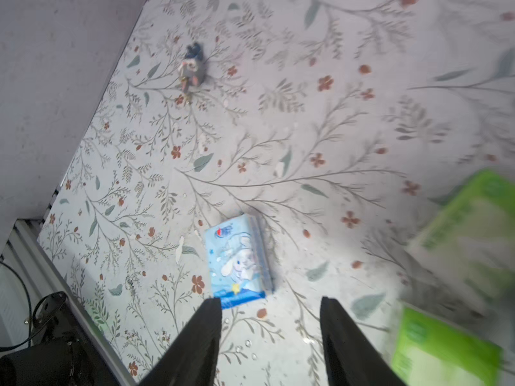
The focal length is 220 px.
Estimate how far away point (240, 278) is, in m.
0.196
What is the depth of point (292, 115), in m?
0.240
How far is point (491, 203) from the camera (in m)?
0.139
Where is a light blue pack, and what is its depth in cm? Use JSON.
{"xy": [241, 283], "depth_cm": 19.5}
